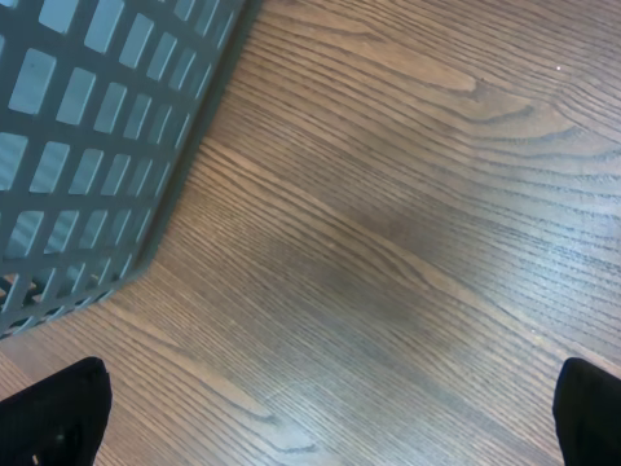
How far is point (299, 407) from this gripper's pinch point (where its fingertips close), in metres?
0.25

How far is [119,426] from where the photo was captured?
14.65 inches

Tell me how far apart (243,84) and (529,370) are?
0.29 metres

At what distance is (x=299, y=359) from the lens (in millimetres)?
319

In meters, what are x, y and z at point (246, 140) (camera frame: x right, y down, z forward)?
(-0.050, -0.072, 0.330)

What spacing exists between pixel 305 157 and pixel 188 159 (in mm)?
97

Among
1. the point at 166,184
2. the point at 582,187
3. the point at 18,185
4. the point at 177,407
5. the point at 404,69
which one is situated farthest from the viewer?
the point at 177,407

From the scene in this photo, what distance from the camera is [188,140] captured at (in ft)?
1.07

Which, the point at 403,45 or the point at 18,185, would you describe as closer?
the point at 18,185

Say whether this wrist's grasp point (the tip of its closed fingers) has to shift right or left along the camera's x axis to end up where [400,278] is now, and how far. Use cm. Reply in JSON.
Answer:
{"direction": "right", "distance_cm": 6.1}

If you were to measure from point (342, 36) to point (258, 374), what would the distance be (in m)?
0.26

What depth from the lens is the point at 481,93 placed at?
277 mm

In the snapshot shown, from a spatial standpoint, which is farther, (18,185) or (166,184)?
(166,184)

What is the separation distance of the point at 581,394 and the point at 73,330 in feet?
1.35

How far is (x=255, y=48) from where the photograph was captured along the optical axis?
326mm

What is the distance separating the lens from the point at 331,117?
1.012 ft

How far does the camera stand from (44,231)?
0.22m

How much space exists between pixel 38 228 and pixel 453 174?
0.812 ft

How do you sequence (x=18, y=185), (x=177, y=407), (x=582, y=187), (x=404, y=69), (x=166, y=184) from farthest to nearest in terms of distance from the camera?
(x=177, y=407), (x=166, y=184), (x=404, y=69), (x=582, y=187), (x=18, y=185)

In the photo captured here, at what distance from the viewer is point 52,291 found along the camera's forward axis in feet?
0.83

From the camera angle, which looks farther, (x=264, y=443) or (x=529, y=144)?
(x=264, y=443)

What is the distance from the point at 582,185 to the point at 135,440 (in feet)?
1.32

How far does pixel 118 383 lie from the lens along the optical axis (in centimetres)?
37.2

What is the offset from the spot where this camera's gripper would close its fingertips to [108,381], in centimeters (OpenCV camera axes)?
(-5.0, 0.1, 0.4)

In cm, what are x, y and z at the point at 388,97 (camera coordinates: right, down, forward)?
(5.6, -9.6, 29.6)

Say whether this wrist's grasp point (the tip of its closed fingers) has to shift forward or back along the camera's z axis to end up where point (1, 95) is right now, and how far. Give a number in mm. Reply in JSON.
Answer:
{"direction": "forward", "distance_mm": 71}

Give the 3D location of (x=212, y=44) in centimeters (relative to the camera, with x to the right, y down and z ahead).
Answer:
(-6.4, -12.4, 27.8)
